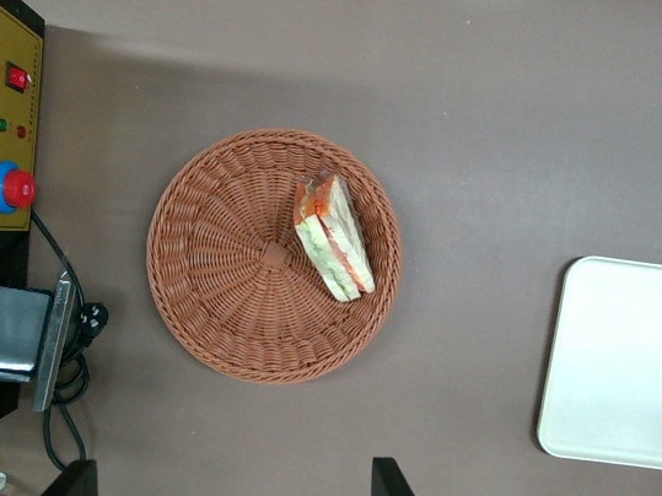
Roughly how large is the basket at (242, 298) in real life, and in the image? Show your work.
True span: about 29.0 cm
Opposite edges: (147, 257), (401, 257)
Apparent span = 401 - 147 = 254 px
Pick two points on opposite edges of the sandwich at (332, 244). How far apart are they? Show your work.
True span: about 14.6 cm
Opposite edges: (311, 180), (351, 299)
Apparent span = sqrt((351 - 311)^2 + (299 - 180)^2) = 126 px
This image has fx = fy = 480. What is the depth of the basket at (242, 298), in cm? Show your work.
Depth = focal length * true span / apparent span = 480 * 29.0 / 254 = 54.8 cm
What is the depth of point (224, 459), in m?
0.617
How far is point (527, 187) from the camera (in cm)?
59.3
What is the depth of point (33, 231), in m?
0.586
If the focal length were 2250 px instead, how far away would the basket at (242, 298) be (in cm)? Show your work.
Depth = focal length * true span / apparent span = 2250 * 29.0 / 254 = 256.9 cm
